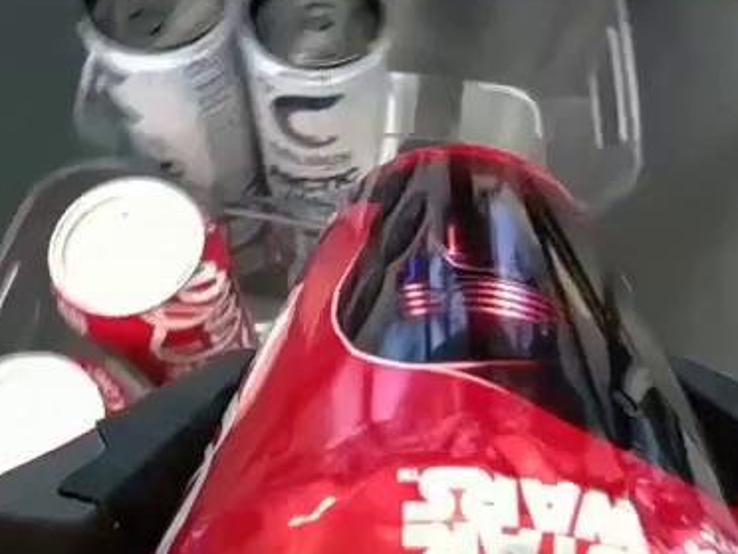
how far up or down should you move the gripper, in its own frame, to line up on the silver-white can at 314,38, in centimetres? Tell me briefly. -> The gripper should go 6 cm up.
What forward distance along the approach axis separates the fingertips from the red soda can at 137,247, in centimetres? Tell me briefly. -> About 13 cm along the axis.
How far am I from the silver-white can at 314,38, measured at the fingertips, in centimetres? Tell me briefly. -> 18 cm from the fingertips.
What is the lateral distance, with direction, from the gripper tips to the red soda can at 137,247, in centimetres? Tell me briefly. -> From here, 10 cm left.
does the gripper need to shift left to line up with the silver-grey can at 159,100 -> Yes
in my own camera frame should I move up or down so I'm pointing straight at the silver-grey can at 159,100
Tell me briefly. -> Head up to aim at the silver-grey can at 159,100.
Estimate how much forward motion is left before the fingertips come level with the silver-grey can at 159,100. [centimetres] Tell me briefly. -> The silver-grey can at 159,100 is 16 cm ahead.
